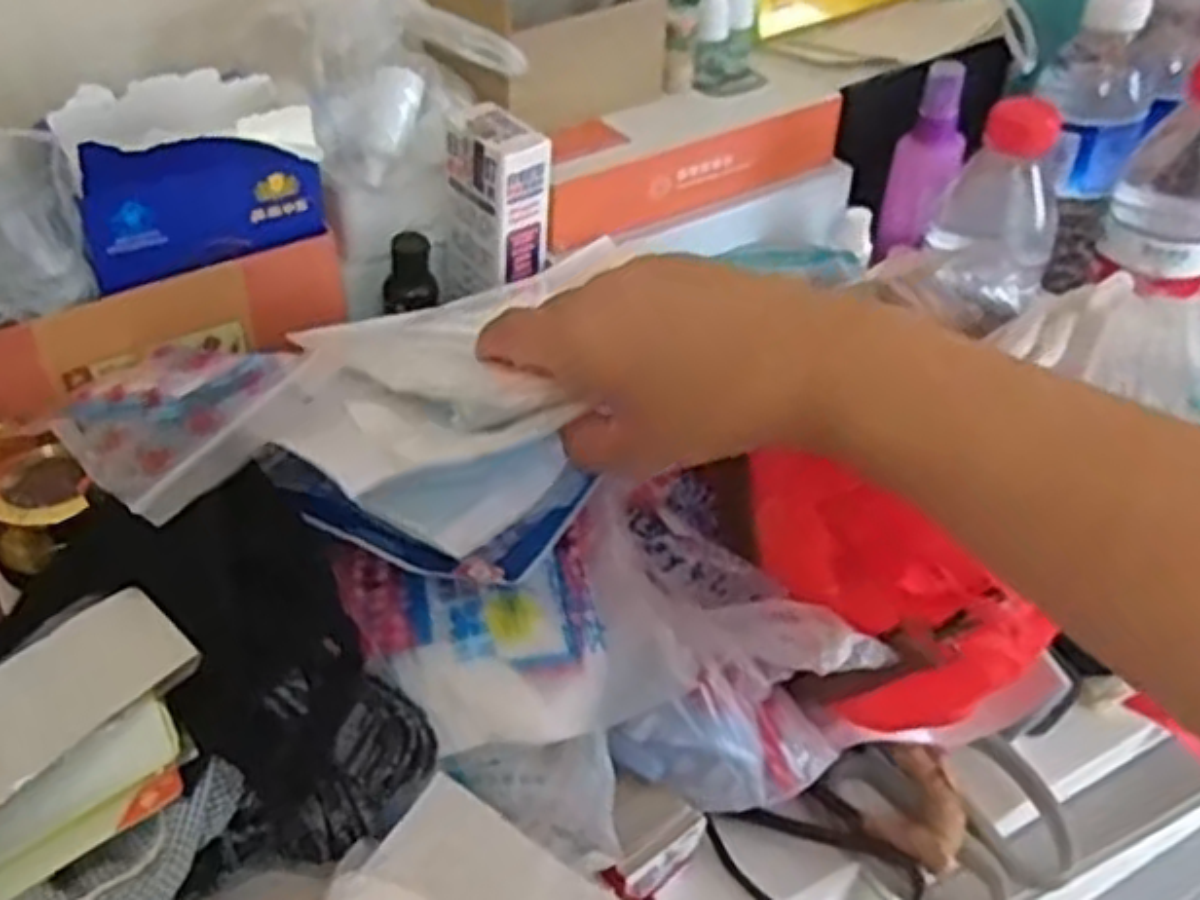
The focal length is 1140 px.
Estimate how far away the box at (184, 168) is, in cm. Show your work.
Edges: (79, 194), (313, 128)
True size ≈ 11.2 cm
Apparent size = √((313 − 79)² + (194 − 128)²) = 243 px
Depth = focal length × true size / apparent size = 1140 × 11.2 / 243 = 52.5 cm
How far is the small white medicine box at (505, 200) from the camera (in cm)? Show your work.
Edges: (493, 103), (493, 287)
True size ≈ 9.6 cm
Apparent size = 287 − 103 = 184 px
Depth = focal length × true size / apparent size = 1140 × 9.6 / 184 = 59.5 cm
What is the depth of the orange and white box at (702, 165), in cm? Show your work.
Edges: (552, 192), (856, 79)
True size ≈ 18.4 cm
Apparent size = √((856 − 552)² + (192 − 79)²) = 324 px
Depth = focal length × true size / apparent size = 1140 × 18.4 / 324 = 64.7 cm
